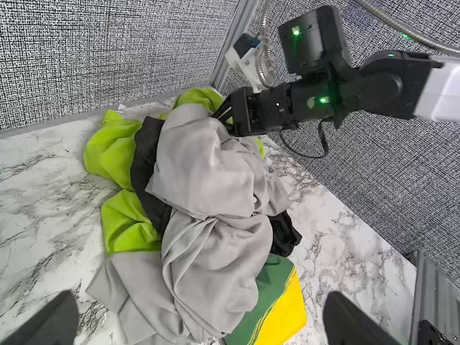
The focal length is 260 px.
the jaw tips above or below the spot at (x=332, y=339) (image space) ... above
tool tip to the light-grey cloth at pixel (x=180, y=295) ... 267 mm
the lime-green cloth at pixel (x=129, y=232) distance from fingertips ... 311 mm
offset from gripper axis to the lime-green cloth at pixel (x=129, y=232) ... left 99 mm, then down 178 mm
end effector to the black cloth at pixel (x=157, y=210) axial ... 255 mm
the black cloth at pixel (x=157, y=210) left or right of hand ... left
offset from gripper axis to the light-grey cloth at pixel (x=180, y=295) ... left 21 mm, then down 211 mm
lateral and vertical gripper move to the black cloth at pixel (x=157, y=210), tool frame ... left 59 mm, then down 155 mm
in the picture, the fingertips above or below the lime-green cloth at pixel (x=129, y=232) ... below
